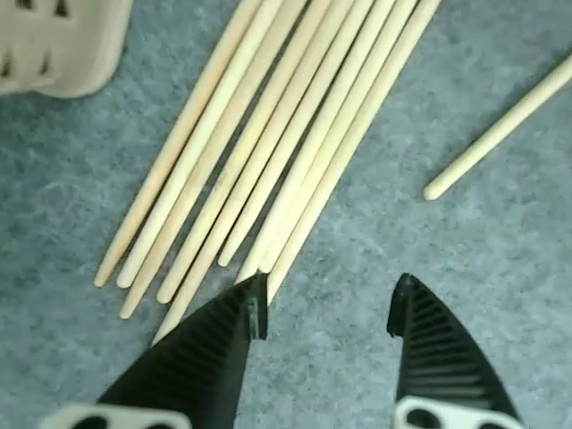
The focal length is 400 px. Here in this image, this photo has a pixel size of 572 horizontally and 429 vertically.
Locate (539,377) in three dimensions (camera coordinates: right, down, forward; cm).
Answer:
(10.8, 7.3, 18.0)

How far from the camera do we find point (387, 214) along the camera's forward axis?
0.493 feet

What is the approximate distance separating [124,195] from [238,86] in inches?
2.17

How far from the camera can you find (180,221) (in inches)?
5.67

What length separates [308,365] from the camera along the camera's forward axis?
17.0 cm

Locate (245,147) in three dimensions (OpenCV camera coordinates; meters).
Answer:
(-0.018, -0.023, 0.138)

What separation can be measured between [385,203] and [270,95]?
0.057 meters

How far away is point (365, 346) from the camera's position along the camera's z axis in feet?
0.552

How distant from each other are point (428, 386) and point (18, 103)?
145 millimetres

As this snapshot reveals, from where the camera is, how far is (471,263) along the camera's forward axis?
159mm

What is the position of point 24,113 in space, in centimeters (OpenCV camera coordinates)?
(-8.9, -3.3, 13.2)

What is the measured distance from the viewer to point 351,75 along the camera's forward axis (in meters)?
0.134

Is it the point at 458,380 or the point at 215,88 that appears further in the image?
the point at 215,88

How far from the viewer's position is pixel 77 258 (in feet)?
0.487

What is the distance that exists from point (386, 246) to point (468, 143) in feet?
0.155

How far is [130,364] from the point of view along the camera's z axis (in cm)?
16.4

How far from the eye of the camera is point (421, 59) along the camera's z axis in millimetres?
135

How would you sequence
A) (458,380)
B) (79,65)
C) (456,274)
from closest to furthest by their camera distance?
(458,380) < (79,65) < (456,274)

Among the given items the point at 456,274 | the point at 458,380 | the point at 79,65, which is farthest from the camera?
the point at 456,274

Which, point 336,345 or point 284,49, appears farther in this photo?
point 336,345

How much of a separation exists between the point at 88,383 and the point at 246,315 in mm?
98

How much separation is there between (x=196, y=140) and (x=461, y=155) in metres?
0.094
